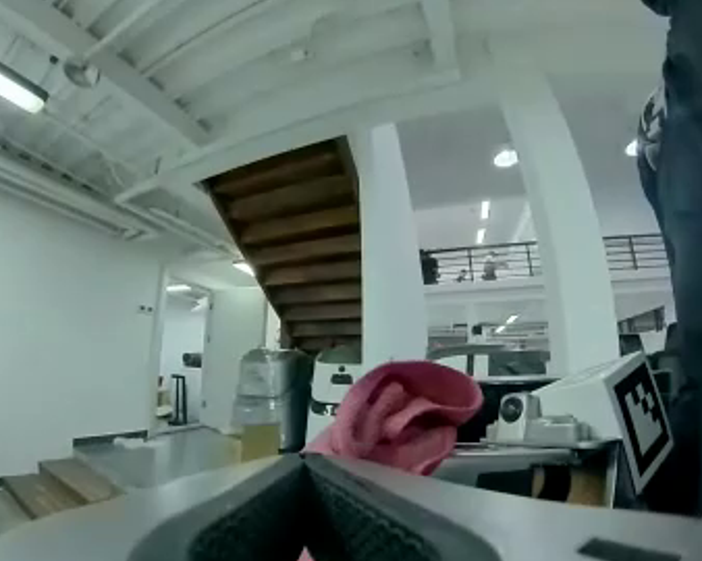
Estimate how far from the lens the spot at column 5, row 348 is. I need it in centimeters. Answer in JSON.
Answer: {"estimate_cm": 163.1}
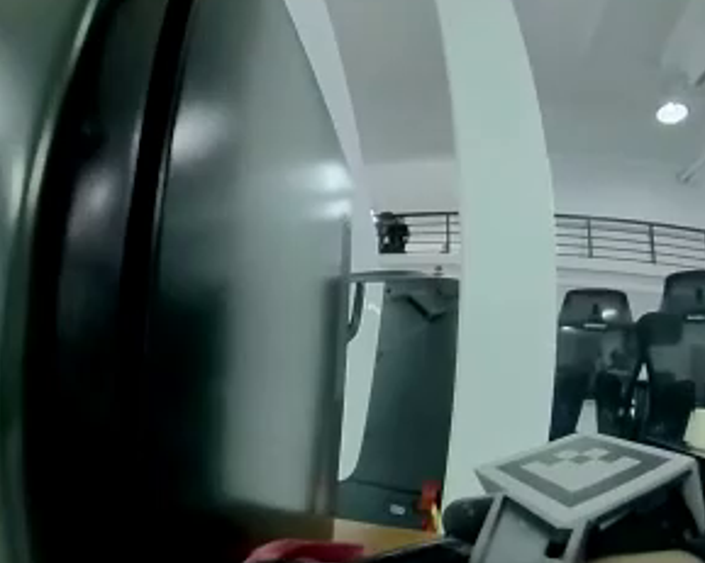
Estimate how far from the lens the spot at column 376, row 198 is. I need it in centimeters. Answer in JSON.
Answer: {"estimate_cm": 727.9}
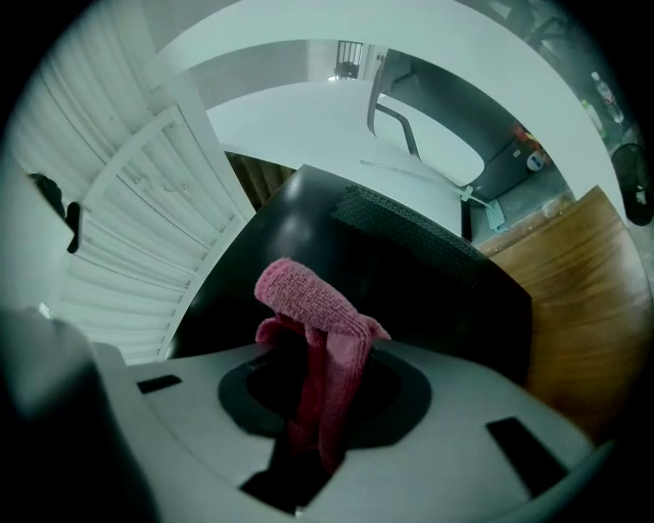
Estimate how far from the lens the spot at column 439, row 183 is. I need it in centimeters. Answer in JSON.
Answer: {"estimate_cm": 92.2}
